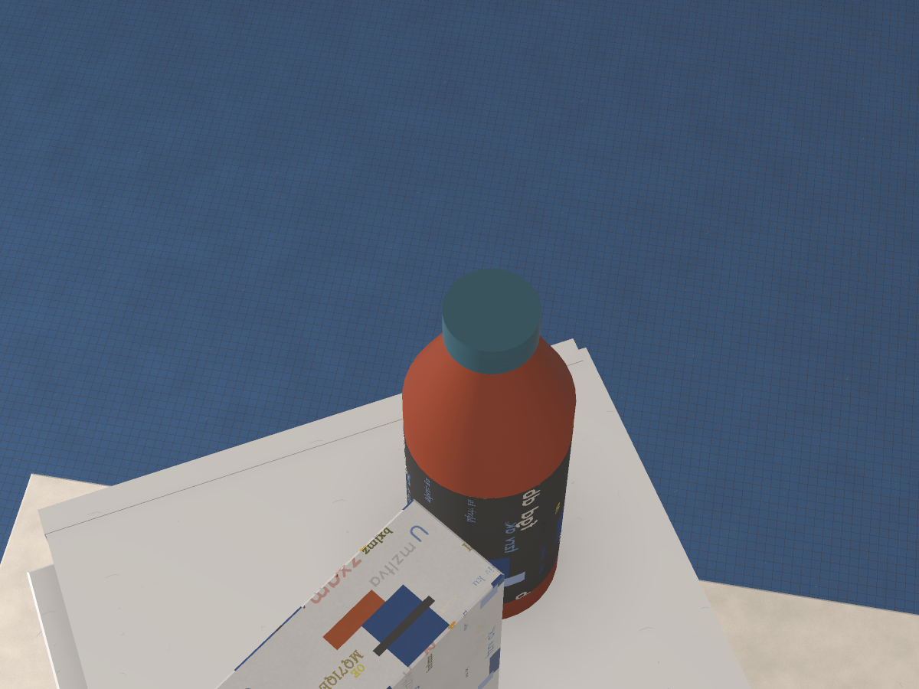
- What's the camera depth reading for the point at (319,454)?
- 27.1 inches.
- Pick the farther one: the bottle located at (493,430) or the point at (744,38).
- The point at (744,38).
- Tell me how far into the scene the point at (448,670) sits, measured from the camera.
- 19.2 inches.
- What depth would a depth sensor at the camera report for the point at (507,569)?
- 24.2 inches.
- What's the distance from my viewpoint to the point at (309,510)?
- 26.6 inches.
